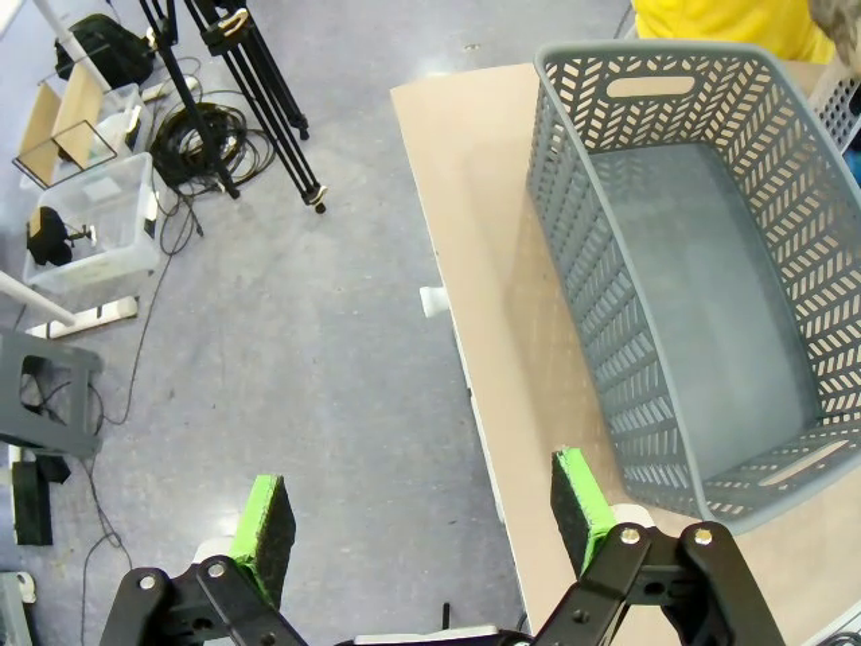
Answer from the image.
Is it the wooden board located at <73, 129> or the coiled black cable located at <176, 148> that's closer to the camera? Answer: The wooden board.
